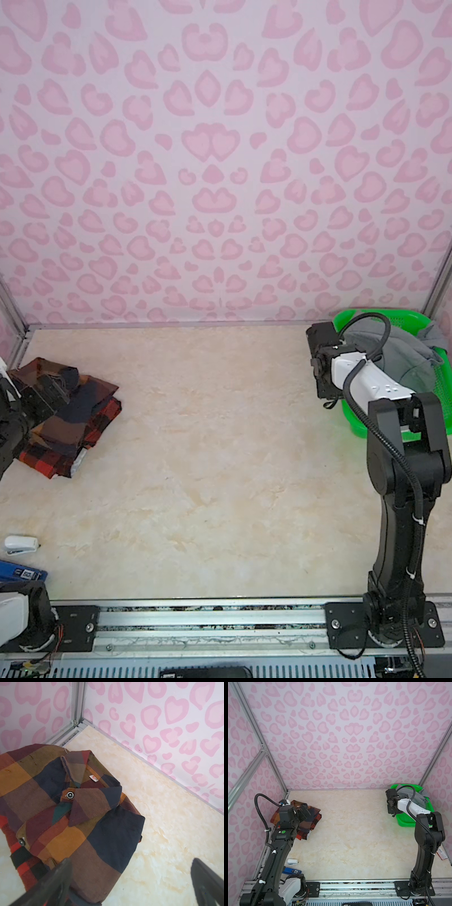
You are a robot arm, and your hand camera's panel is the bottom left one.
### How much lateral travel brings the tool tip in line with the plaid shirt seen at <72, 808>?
In the left-right direction, the plaid shirt seen at <72, 808> is displaced from the claw by 95 mm to the left.

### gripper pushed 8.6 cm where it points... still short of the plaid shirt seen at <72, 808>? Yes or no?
yes

